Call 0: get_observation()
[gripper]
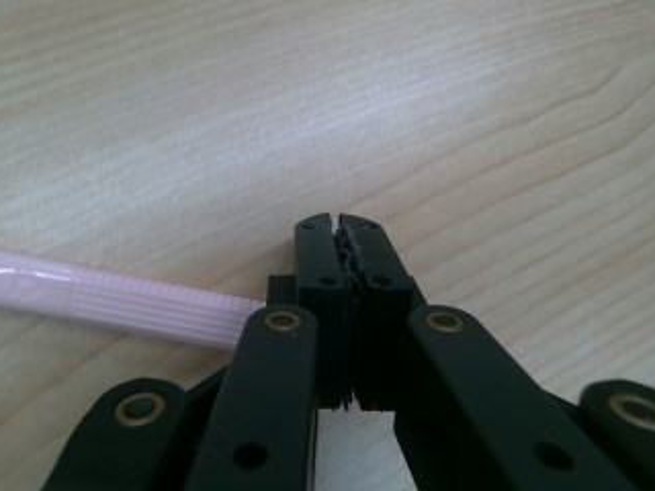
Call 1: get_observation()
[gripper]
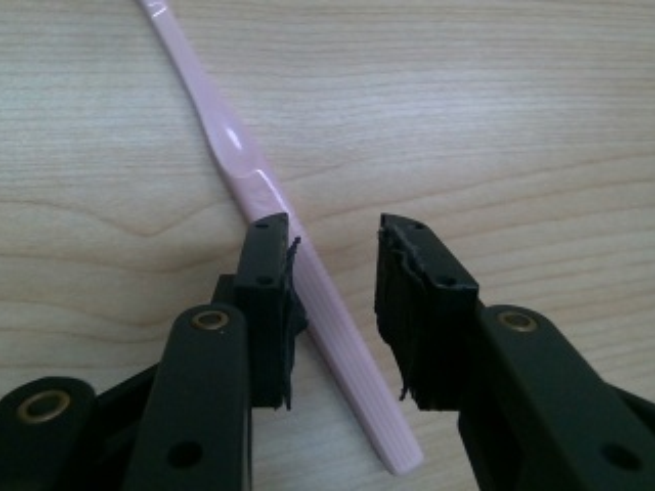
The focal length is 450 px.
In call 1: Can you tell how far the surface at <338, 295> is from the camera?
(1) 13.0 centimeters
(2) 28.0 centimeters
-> 1
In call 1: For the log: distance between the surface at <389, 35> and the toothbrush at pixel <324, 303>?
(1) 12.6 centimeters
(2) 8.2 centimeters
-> 2
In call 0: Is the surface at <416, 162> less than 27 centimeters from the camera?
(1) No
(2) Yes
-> 2
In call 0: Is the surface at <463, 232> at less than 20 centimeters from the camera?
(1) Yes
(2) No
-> 1
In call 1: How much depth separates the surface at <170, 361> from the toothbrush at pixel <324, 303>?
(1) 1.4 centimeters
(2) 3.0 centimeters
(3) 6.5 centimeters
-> 3
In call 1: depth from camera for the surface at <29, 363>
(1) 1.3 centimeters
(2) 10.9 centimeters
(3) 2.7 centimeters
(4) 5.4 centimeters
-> 2
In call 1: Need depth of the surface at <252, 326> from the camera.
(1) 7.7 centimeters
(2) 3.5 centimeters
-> 1
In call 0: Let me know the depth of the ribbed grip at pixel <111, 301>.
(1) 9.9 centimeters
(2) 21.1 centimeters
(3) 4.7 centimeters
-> 1
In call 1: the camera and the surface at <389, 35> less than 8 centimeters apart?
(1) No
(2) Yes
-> 1
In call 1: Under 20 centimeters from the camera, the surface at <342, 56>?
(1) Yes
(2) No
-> 1
